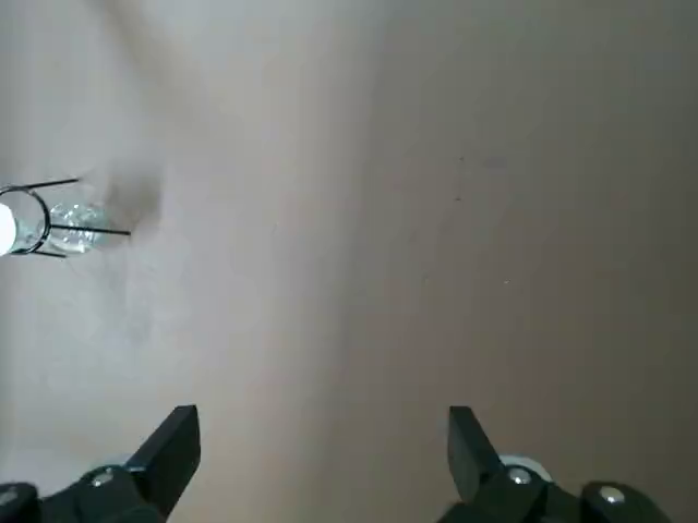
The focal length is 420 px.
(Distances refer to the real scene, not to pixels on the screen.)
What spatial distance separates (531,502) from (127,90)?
27.49 inches

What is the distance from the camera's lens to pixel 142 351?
0.63 metres

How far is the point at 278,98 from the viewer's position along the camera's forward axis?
0.59 m

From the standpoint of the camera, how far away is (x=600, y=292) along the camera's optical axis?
579mm

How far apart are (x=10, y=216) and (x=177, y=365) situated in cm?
29.2

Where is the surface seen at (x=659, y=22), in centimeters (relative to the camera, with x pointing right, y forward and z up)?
(40.2, 54.7, 31.4)

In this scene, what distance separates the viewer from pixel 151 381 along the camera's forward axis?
0.64 m

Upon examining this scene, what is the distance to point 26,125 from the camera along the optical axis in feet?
2.03

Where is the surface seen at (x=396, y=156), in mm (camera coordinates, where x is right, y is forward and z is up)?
(64, 585, 148)

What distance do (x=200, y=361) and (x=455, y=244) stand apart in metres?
0.41

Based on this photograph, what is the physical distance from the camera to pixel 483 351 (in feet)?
1.96

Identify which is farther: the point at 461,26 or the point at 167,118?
the point at 167,118

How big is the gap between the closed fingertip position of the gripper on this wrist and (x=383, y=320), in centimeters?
45.3

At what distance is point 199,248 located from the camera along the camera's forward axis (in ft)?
2.02

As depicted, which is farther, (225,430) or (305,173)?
(225,430)

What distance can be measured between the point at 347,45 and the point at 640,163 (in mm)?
428

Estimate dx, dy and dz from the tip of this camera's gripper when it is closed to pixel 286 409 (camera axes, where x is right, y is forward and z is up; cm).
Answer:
(-8.7, 46.9, -16.2)

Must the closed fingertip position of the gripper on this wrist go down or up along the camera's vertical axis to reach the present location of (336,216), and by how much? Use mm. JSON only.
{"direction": "up", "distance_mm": 121}

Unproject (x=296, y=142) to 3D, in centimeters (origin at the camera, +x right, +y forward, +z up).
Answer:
(-7.6, 59.3, 17.1)

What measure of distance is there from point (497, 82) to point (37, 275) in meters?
0.73

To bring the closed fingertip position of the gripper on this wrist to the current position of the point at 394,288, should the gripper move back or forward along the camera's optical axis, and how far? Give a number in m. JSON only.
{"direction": "forward", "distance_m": 0.444}

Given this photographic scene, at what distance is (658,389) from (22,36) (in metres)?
1.04

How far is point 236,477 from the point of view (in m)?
0.64

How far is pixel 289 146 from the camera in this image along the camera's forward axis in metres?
0.59
